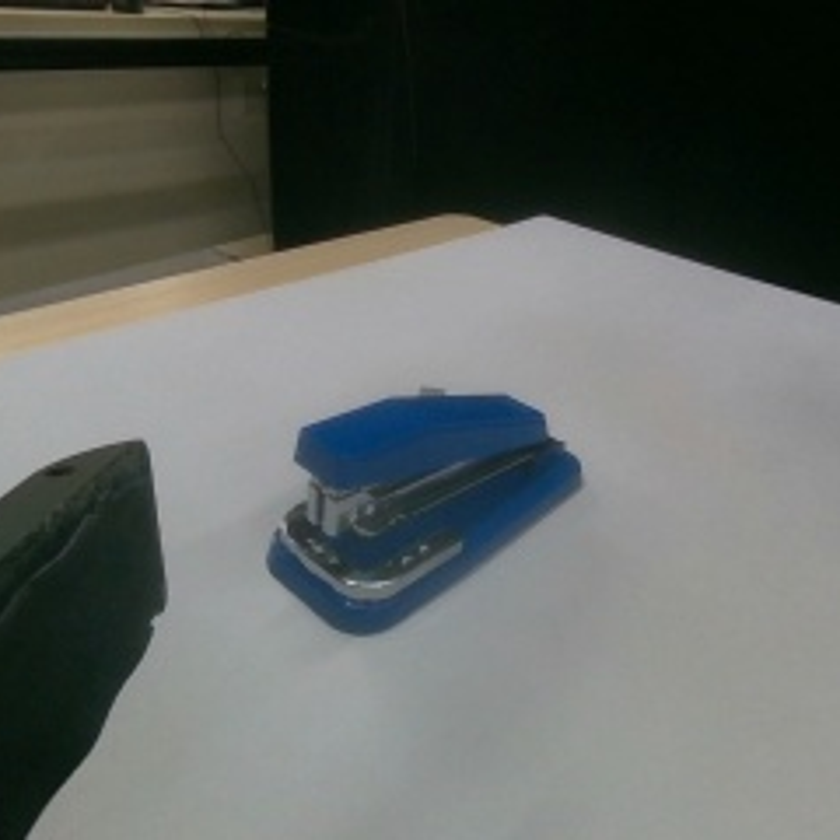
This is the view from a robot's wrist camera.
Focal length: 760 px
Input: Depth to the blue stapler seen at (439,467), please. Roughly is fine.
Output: 27 cm
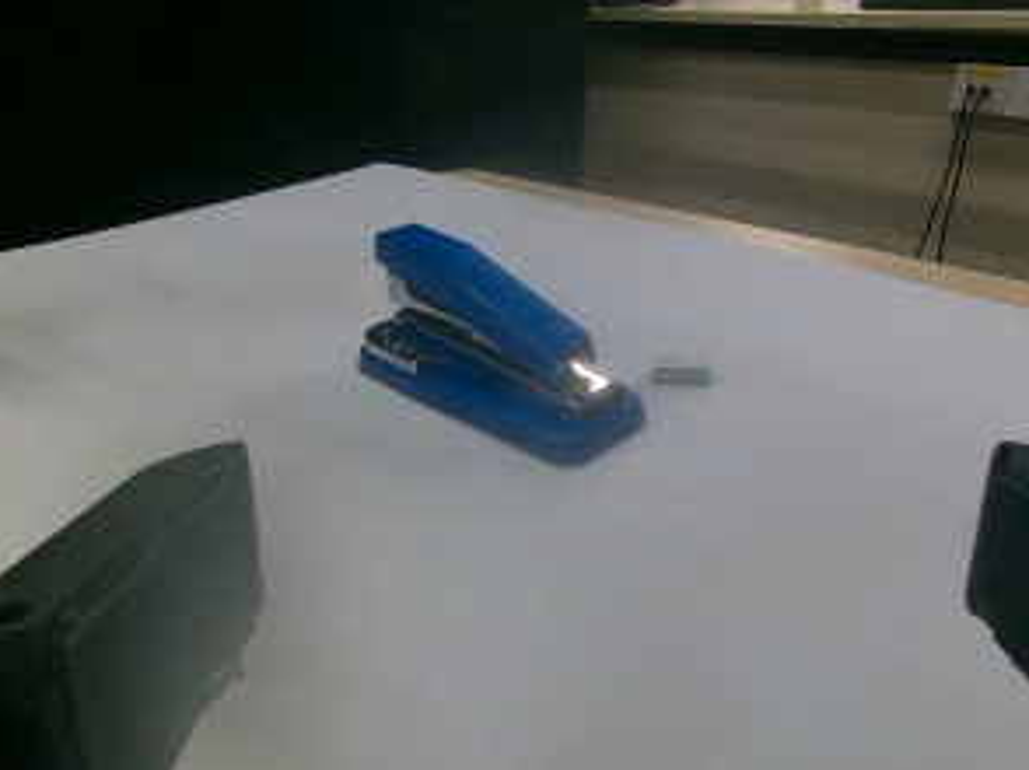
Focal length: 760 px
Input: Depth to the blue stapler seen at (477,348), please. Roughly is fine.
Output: 31 cm
